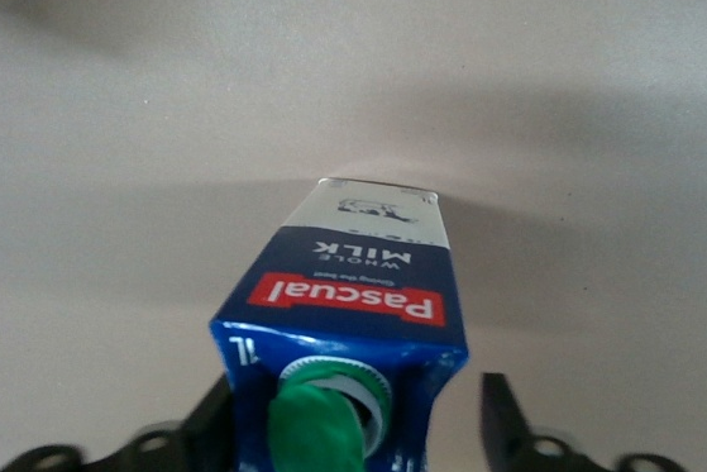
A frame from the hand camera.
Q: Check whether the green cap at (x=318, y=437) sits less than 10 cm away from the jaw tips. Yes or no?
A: yes
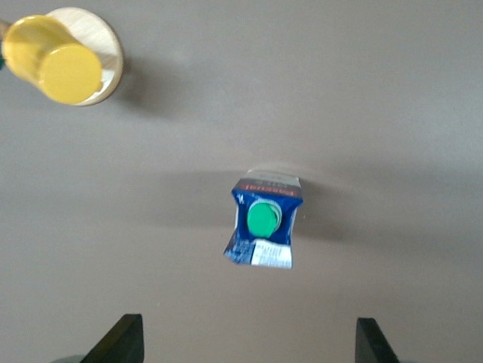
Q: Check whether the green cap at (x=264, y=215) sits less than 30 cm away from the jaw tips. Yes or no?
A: yes
